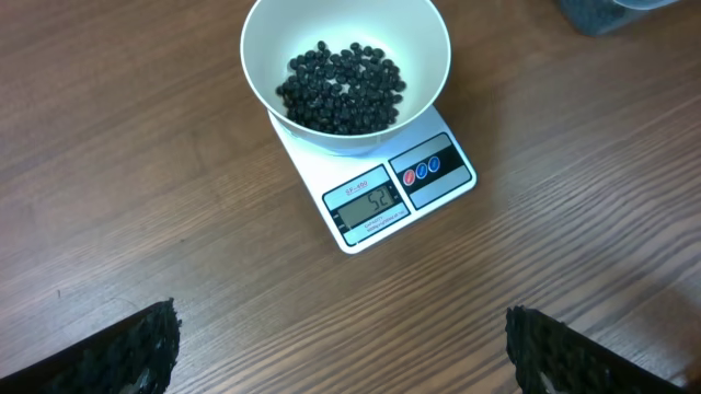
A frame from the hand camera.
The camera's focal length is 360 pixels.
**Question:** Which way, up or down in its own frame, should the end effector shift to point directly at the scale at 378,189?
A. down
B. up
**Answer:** A

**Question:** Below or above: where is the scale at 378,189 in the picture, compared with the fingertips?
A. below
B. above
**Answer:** B

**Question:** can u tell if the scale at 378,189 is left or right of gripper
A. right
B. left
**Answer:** A

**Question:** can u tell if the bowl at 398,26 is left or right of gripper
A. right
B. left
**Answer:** A

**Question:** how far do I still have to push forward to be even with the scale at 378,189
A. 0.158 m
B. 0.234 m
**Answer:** B

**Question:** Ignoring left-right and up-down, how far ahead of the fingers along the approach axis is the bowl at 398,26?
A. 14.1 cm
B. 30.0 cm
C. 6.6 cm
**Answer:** B

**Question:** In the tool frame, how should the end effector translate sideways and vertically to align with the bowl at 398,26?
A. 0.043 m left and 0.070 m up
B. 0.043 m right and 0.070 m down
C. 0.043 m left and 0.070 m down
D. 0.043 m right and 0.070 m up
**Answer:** D

